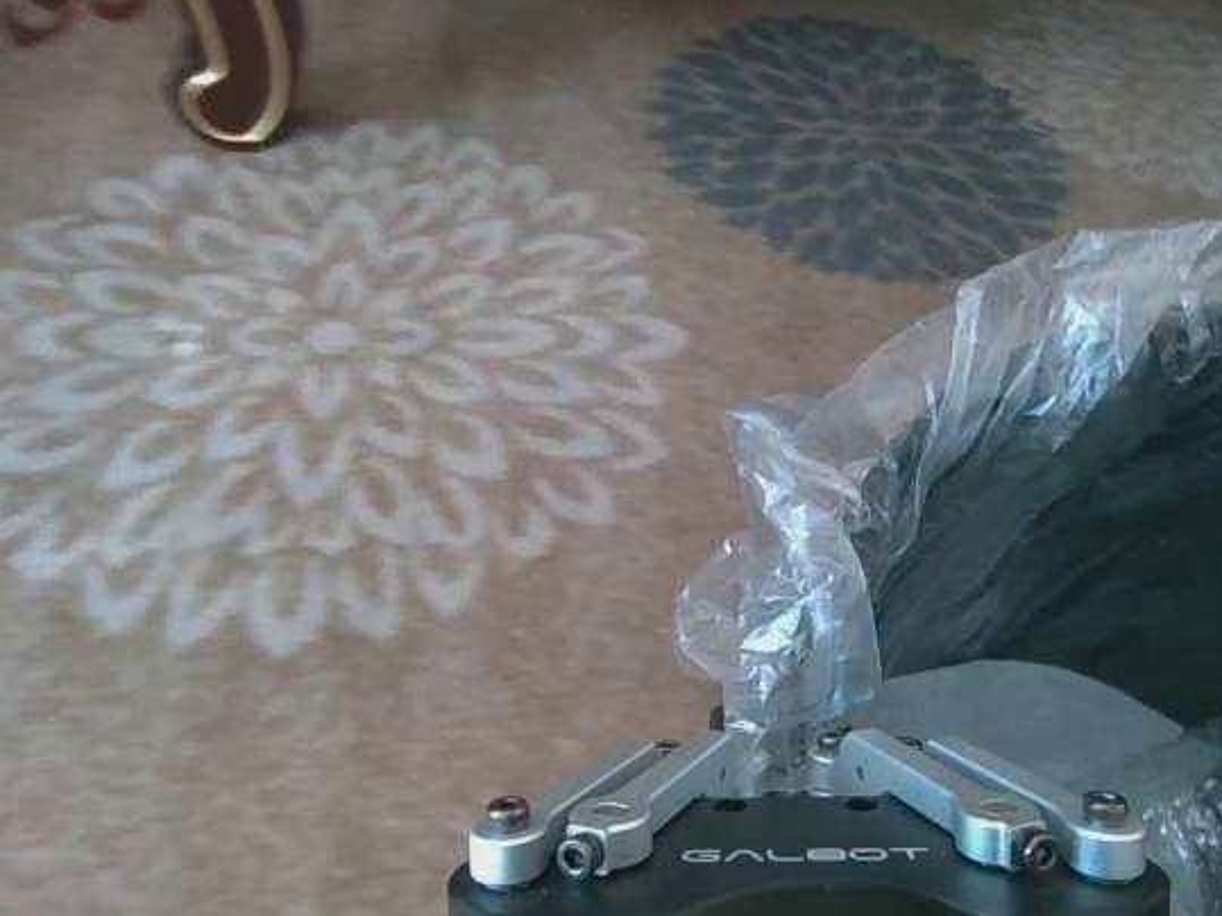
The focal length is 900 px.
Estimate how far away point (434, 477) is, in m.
0.53
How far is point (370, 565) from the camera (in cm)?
49.5
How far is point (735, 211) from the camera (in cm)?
70.0
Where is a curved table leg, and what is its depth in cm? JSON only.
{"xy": [234, 85], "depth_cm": 62.1}
